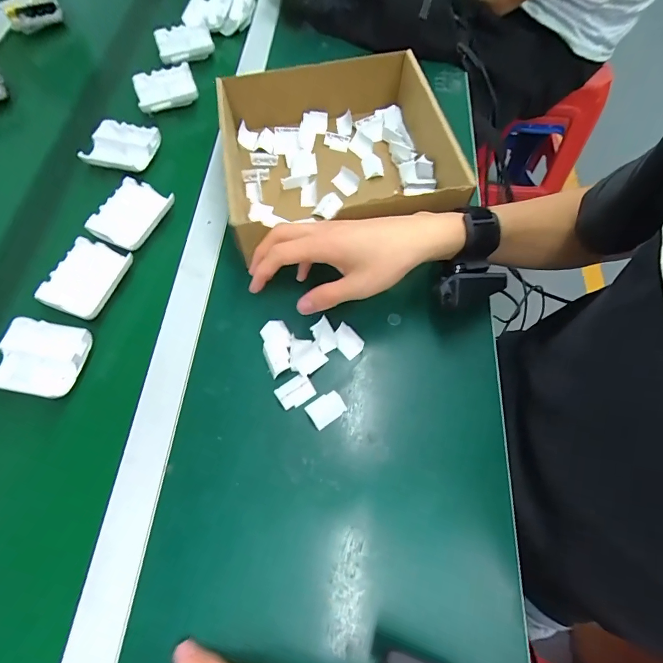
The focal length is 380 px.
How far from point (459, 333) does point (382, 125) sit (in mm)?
289

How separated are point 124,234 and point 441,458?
406 mm

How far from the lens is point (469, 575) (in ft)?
1.010

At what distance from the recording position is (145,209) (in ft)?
1.441

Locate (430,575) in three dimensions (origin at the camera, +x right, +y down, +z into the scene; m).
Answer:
(0.080, 0.195, 0.307)

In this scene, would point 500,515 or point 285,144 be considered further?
point 285,144

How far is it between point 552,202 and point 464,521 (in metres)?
0.302

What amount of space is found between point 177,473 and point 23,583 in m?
0.208

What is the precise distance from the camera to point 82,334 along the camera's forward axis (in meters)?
0.372

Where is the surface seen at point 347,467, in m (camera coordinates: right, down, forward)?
(0.014, 0.120, 0.337)

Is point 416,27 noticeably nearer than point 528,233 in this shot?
No

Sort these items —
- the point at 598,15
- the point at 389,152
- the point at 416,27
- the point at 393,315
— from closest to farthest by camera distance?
the point at 393,315
the point at 389,152
the point at 416,27
the point at 598,15

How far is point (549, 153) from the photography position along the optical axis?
1265 mm

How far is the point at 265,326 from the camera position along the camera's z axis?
38.6 centimetres

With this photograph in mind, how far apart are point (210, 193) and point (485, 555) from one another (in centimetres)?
45.5

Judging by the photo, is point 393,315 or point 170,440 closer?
point 170,440

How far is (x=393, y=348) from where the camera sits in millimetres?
382

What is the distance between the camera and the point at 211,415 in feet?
1.168

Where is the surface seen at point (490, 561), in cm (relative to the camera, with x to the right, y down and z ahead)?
(12.9, 18.7, 31.1)

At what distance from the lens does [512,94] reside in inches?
30.85

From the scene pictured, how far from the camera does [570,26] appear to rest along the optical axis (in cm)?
72.5

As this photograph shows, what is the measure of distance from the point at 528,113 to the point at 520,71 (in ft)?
0.484

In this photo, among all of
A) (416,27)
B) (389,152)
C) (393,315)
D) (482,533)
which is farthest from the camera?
(416,27)
